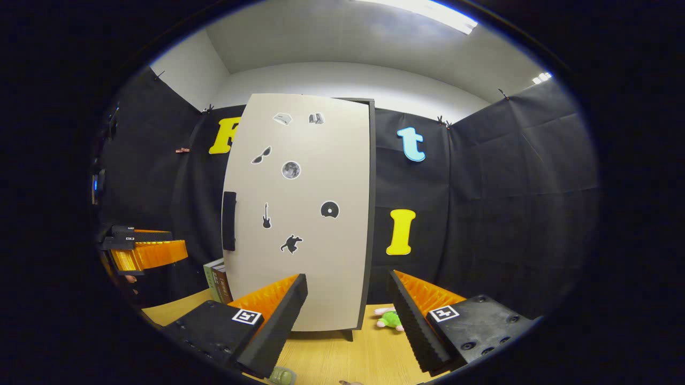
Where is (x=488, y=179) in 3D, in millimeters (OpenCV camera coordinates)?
(739, -100, 643)

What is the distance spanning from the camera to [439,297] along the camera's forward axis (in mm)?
80

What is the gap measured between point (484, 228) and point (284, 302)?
36.73 inches

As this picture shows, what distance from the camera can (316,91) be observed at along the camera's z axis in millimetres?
938

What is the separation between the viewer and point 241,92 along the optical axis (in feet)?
2.927

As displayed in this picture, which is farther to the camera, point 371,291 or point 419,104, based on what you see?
point 419,104

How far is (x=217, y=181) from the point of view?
73.2cm

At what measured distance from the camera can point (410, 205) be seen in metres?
0.871

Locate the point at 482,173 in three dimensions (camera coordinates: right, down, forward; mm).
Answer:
(733, -139, 686)

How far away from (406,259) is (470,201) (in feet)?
1.653

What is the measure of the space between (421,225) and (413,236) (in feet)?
0.266

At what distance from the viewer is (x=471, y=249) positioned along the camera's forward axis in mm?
686

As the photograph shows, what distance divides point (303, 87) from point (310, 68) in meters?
0.284

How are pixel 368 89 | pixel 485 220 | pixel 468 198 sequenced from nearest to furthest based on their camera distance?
pixel 485 220
pixel 468 198
pixel 368 89

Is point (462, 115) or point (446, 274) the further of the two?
point (462, 115)

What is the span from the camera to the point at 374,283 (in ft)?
2.679

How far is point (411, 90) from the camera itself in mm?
989

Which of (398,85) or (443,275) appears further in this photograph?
(398,85)

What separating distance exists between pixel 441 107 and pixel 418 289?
1.403 metres

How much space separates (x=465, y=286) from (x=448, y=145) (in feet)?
3.203

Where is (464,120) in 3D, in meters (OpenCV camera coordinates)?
(0.763, -0.546, 0.785)

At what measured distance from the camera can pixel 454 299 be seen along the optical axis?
7.3cm

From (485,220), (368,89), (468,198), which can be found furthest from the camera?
(368,89)
